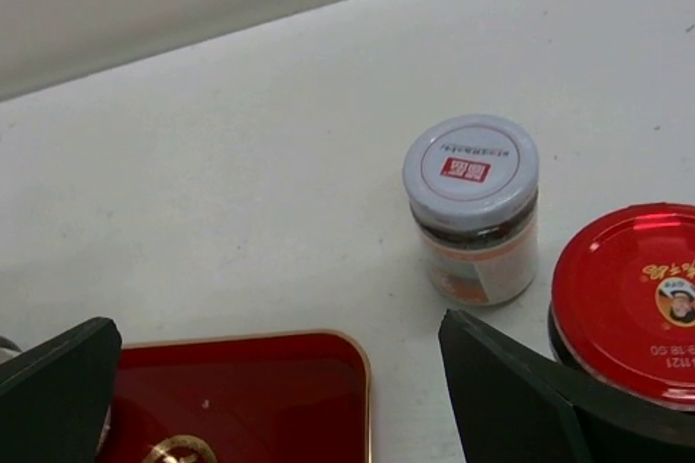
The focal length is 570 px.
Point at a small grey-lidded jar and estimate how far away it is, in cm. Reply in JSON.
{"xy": [471, 170], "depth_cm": 26.0}
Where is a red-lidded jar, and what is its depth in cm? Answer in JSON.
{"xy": [654, 283], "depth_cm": 16.9}
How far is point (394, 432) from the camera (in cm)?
30.4
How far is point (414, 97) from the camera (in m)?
0.43
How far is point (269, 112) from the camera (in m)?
0.47
